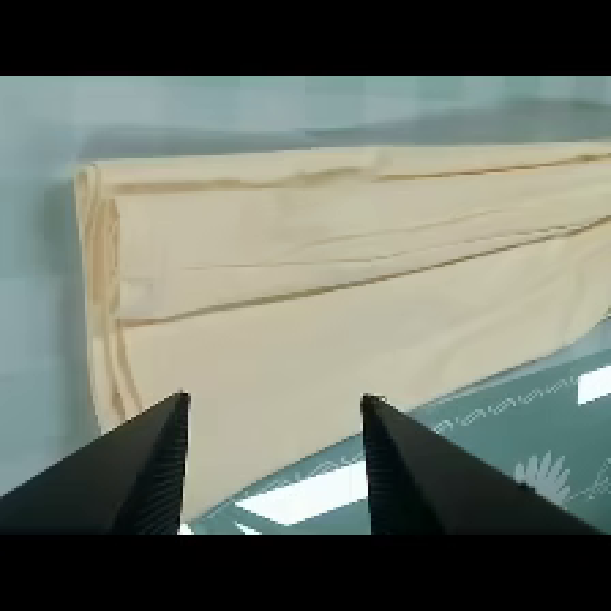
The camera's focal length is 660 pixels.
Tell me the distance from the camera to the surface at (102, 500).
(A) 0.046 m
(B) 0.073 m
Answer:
(B) 0.073 m
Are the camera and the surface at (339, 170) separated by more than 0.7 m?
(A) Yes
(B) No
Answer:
(B) No
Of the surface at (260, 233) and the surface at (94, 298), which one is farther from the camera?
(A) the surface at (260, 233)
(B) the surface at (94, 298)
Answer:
(A) the surface at (260, 233)
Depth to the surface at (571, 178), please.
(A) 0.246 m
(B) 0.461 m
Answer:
(B) 0.461 m
